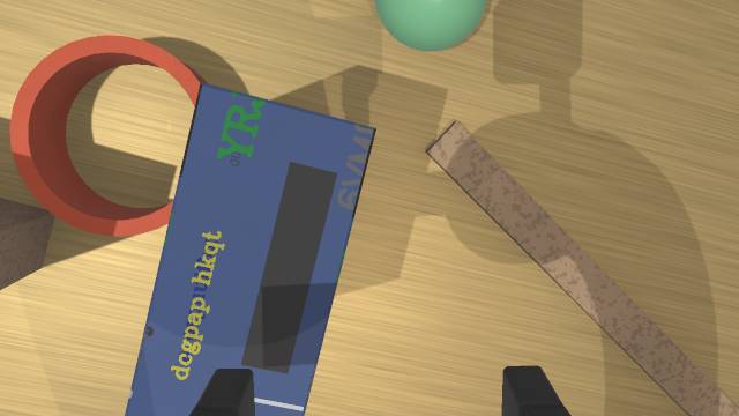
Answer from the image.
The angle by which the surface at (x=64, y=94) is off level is 90°.
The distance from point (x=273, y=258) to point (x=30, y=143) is 17.6 cm.
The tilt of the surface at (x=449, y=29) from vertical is 40°.
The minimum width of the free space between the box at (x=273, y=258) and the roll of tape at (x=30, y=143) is 0.5 cm.
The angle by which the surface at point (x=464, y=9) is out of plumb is 53°.
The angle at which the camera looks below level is 80°.
